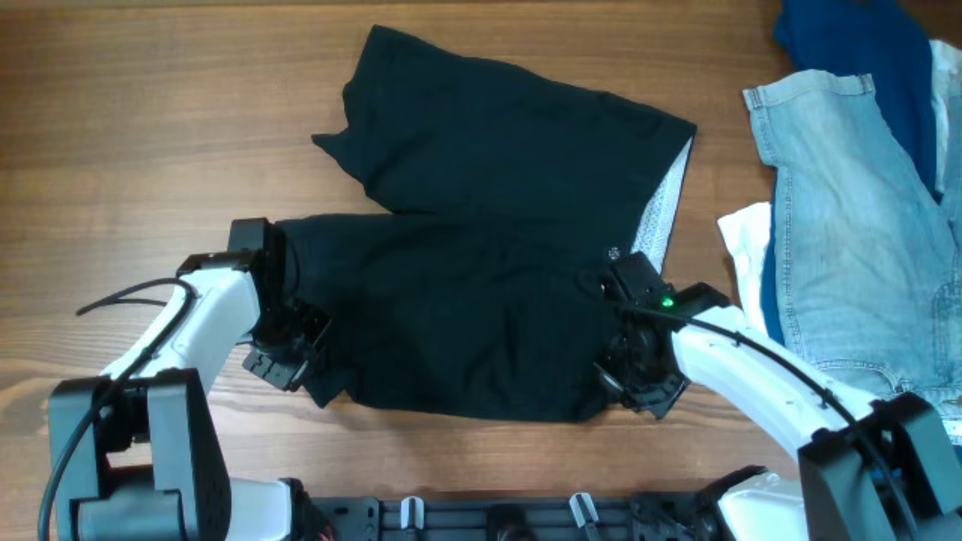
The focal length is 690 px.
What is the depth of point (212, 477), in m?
0.460
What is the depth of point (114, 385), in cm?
45.9
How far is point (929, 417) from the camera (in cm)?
43.8
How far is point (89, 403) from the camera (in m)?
0.437
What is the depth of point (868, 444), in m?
0.466
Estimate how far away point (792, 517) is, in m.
0.540
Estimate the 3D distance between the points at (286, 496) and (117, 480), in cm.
24.3
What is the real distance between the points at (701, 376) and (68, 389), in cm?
48.6
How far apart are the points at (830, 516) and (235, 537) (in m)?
0.442
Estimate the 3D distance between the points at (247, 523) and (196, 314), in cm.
18.6
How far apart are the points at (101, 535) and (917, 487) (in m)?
0.534
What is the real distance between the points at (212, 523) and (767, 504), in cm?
44.8
